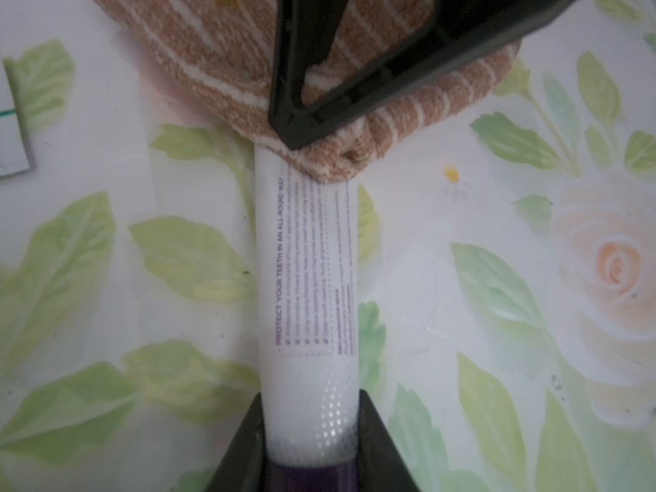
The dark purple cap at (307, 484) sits 2.6 centimetres from the gripper's fingertips.
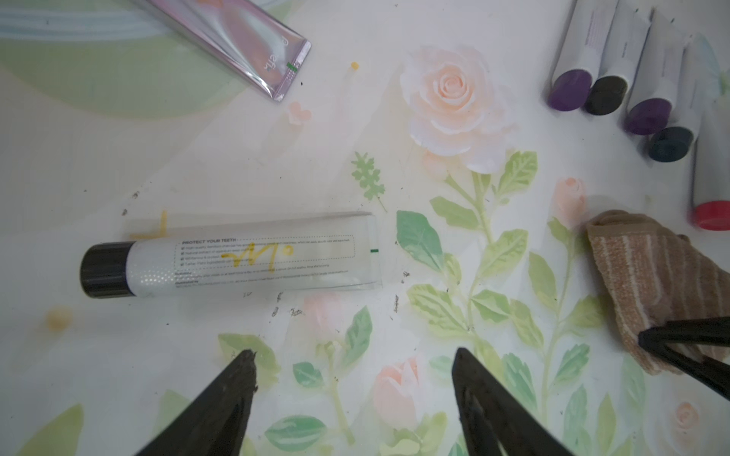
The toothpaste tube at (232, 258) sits 9.1 centimetres from the gripper's fingertips.
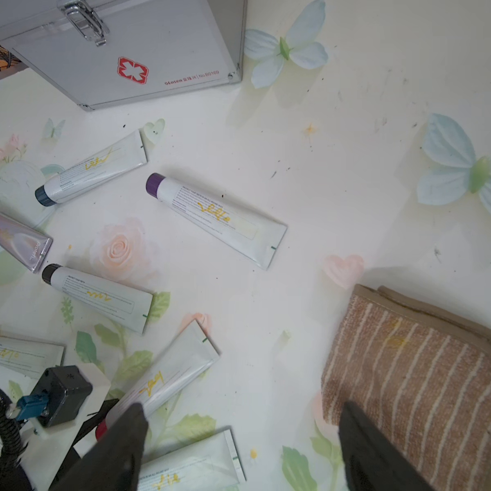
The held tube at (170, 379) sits 25.5 centimetres from the gripper's fingertips.
